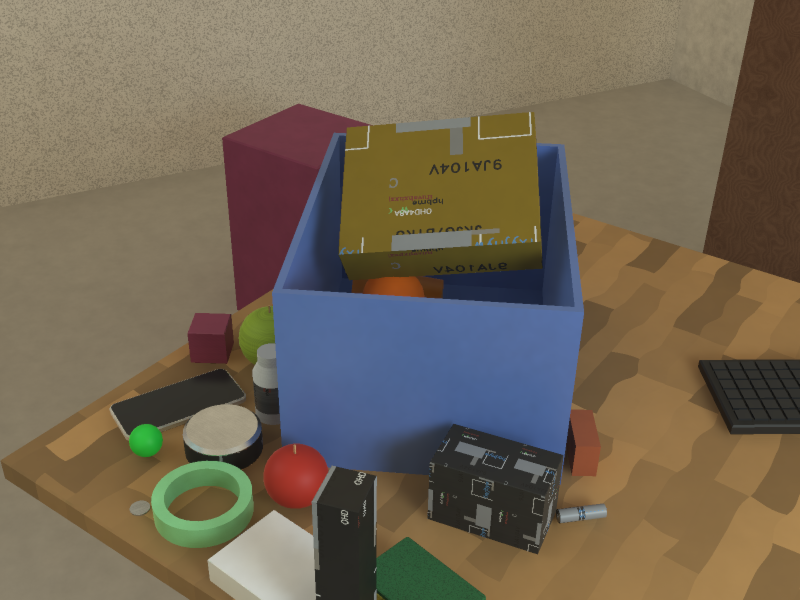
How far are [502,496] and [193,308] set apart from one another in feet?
6.959

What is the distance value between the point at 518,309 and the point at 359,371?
0.176 metres

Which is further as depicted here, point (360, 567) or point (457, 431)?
point (457, 431)

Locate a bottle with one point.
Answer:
(266, 385)

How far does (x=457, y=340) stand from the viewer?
96.5 cm

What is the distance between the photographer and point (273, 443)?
43.38 inches

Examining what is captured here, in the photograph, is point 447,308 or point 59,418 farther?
point 59,418

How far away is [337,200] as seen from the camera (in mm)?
1306

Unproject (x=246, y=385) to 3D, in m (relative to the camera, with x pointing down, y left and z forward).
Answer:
(0.103, 0.185, 1.191)

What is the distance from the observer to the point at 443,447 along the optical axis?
38.66 inches

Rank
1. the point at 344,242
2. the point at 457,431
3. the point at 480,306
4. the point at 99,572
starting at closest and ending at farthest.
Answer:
the point at 480,306 < the point at 457,431 < the point at 344,242 < the point at 99,572

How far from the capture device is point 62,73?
3351mm

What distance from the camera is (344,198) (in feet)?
3.656

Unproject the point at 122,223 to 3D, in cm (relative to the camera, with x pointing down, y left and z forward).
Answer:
(-26.3, 95.3, 338.4)

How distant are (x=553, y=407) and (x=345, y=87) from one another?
3072mm

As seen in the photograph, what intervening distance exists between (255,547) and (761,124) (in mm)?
1400

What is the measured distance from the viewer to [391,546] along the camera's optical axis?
3.195 ft

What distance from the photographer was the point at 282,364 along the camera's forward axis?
1001 millimetres
